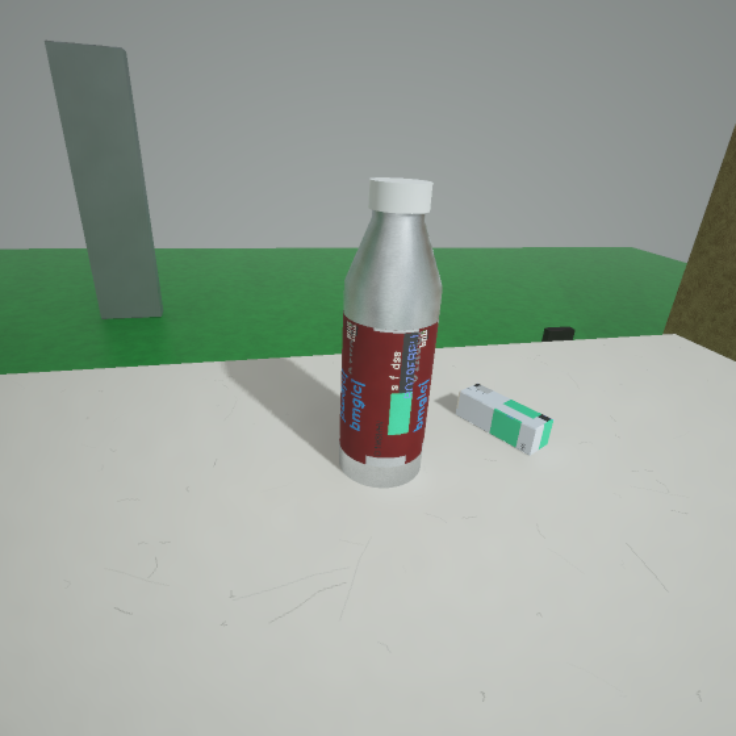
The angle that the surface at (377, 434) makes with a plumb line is 0°.
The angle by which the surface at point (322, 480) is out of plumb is 90°.
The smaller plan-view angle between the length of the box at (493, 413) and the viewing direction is 42°.
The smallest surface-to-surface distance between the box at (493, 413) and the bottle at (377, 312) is 6 centimeters.
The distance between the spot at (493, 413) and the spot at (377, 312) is 14 centimeters.
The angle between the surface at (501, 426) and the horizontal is 90°.
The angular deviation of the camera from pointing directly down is 64°.
